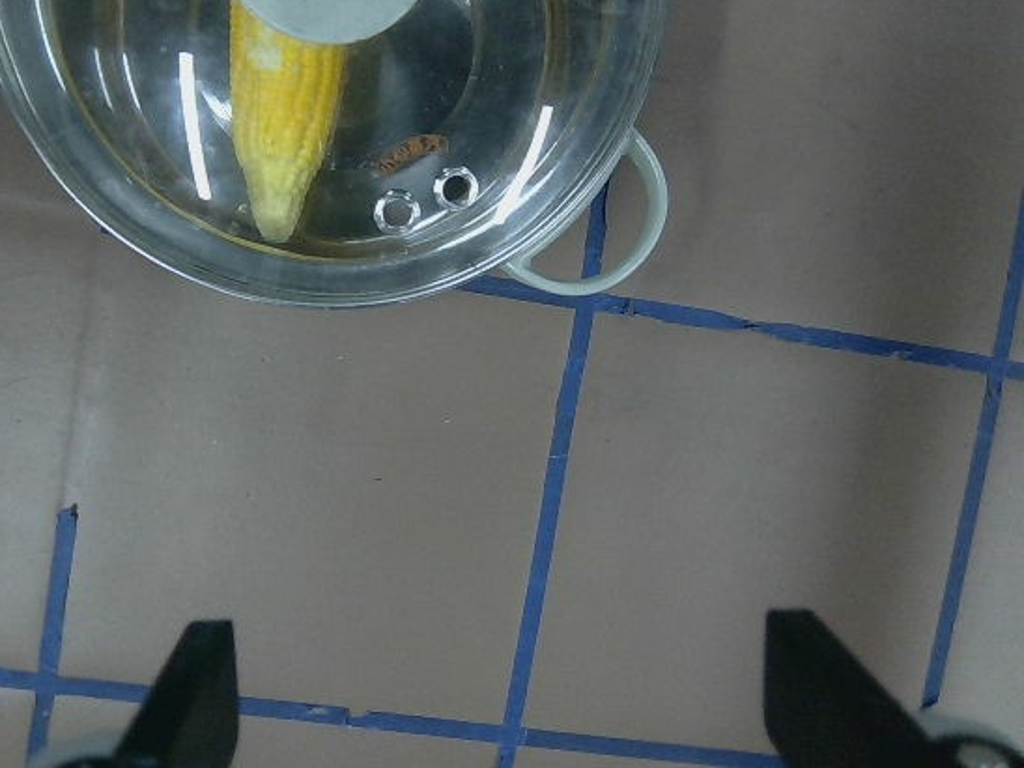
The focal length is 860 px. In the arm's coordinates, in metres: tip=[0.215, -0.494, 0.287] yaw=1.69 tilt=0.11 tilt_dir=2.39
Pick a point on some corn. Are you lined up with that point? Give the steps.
Corn: pixel (286, 81)
Spot straight below the gripper: (407, 422)
Offset right in the picture ≈ -0.050 m
Offset up in the picture ≈ 0.151 m
Picture right, in the arm's axes = (cos(yaw), sin(yaw)) = (cos(1.69), sin(1.69)) = (-0.119, 0.993)
Picture up, in the arm's axes = (-sin(yaw), cos(yaw)) = (-0.993, -0.119)
Move = offset right × picture right + offset up × picture up = -0.050 × (-0.119, 0.993) + 0.151 × (-0.993, -0.119) = (-0.144, -0.068) m
Goal = tip + move = (0.215, -0.494) + (-0.144, -0.068) = (0.071, -0.562) m
Distance to move = √((-0.144)² + (-0.068)²) = 0.159 m
Lined up (within 0.02 m)? 0.159 ≥ 0.02, so no
